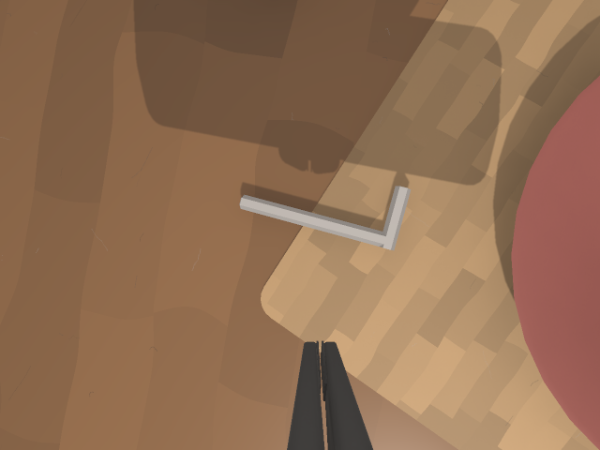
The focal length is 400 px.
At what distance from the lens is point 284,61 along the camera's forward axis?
20.2 cm

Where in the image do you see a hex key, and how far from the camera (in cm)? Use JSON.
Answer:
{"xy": [335, 224], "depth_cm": 19.1}

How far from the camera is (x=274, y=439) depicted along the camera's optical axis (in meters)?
0.20

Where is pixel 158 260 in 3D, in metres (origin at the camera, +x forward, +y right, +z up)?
(0.212, -0.076, -0.019)

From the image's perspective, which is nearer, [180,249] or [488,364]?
[488,364]

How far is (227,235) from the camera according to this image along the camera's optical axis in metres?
0.21

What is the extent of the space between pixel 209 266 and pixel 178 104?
0.09 metres

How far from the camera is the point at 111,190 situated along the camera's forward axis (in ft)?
0.71

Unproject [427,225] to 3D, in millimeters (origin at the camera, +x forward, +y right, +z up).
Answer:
(190, 61, 0)

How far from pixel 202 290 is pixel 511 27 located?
0.20 metres

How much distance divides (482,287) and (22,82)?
0.889ft

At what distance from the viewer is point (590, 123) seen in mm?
165

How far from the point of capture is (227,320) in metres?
0.21

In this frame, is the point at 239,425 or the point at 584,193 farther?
the point at 239,425

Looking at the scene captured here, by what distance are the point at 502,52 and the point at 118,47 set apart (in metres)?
0.20

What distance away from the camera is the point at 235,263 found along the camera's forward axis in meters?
0.21

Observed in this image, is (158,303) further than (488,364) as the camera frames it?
Yes

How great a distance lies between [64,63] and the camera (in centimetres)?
22.1
